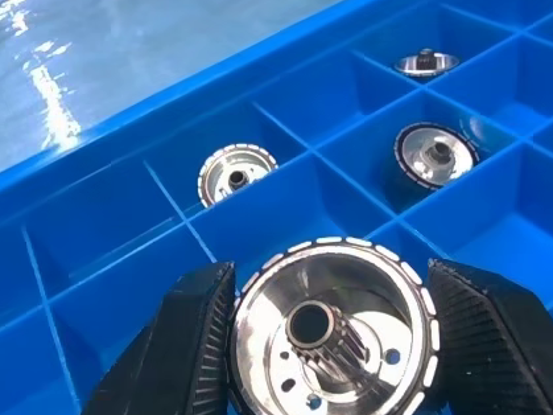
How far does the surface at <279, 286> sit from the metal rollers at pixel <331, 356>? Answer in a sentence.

The actual distance between the metal rollers at pixel <331, 356> and the surface at <279, 286> is close to 1.8 cm.

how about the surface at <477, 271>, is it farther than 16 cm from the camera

no

